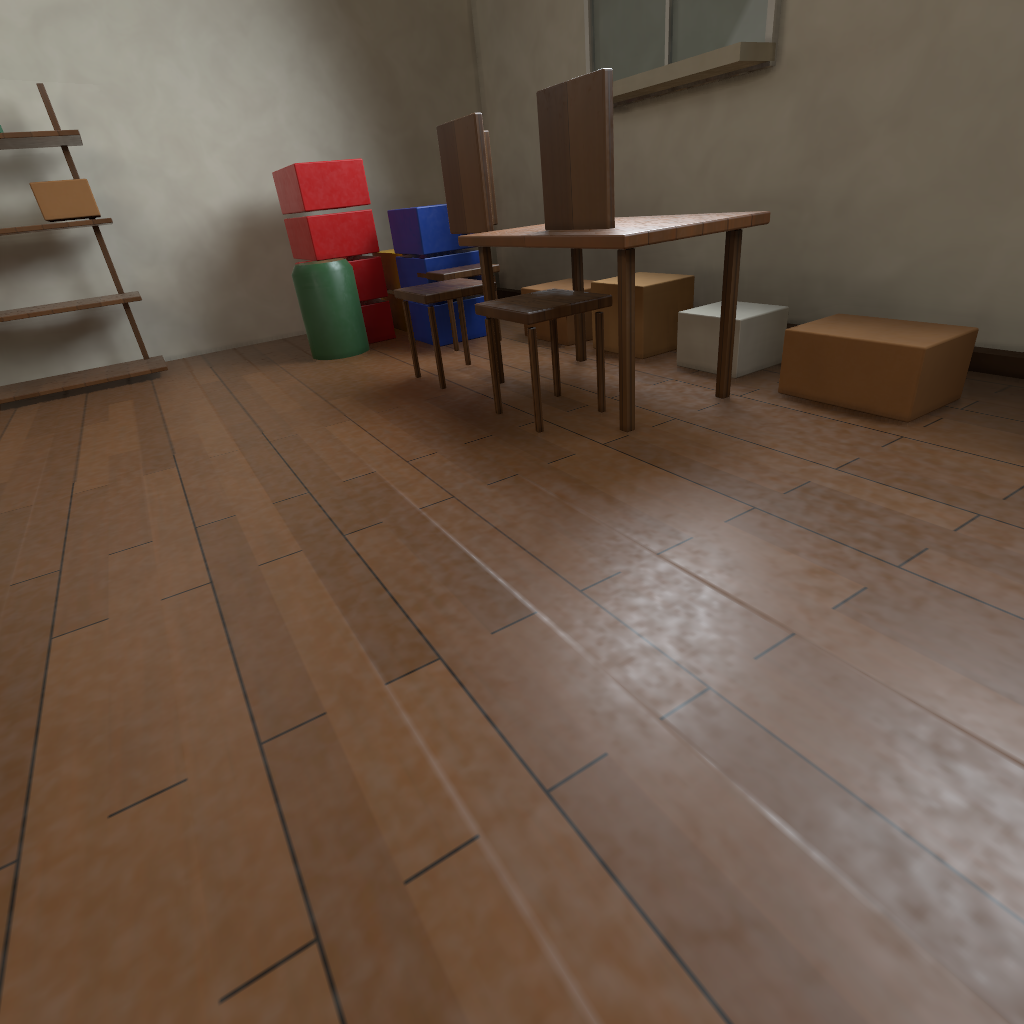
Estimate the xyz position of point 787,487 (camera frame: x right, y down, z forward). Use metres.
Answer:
(0.925, -0.082, 1.987)

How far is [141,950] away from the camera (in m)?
0.90

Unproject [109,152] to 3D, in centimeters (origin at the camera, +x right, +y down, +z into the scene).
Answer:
(-296.1, -264.5, 435.5)

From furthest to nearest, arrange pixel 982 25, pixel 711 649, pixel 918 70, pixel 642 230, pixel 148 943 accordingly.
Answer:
pixel 918 70
pixel 982 25
pixel 642 230
pixel 711 649
pixel 148 943

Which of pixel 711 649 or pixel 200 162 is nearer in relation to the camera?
pixel 711 649

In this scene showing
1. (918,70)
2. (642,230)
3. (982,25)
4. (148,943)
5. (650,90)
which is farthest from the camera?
(650,90)

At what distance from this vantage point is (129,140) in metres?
4.39

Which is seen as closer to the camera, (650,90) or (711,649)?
(711,649)

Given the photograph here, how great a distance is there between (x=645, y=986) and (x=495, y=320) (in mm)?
2997

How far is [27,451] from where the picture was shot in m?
3.17

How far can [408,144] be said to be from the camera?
540.1cm

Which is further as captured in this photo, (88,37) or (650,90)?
(88,37)

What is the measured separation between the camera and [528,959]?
840 millimetres

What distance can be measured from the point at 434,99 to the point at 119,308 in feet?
10.80

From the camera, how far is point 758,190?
3.56 meters

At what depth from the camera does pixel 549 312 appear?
2.43 meters

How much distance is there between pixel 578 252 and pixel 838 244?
1.43 metres

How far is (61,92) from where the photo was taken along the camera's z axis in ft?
13.50

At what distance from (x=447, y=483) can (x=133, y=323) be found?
150.45 inches

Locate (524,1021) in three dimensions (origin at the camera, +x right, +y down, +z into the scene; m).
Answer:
(0.016, 0.669, 0.777)

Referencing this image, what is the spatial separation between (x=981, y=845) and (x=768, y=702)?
374mm

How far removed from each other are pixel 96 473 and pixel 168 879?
237.5cm

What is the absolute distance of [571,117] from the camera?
94.31 inches
